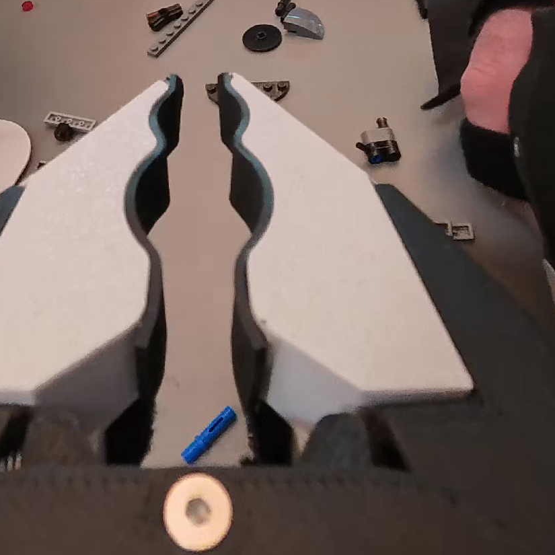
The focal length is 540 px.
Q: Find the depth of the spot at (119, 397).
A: The camera is 0.076 m from the spot at (119, 397).
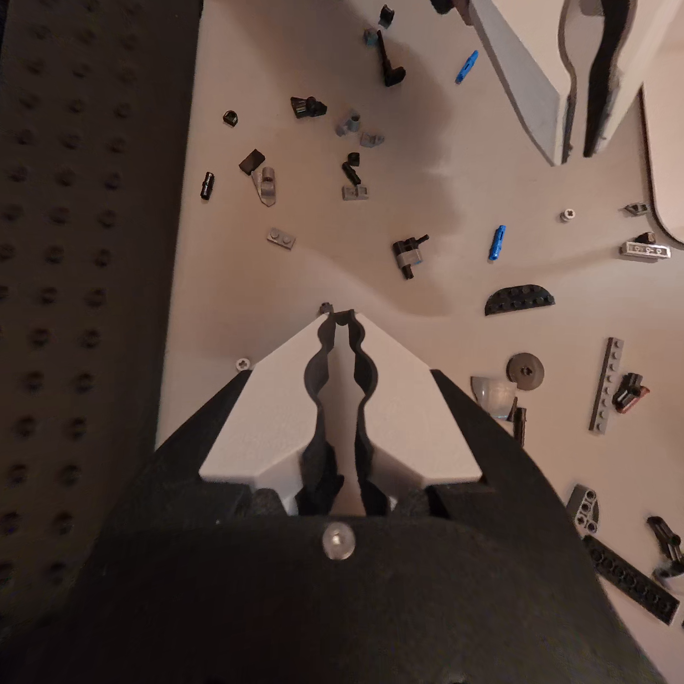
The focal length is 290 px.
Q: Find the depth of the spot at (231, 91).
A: The camera is 0.191 m from the spot at (231, 91).
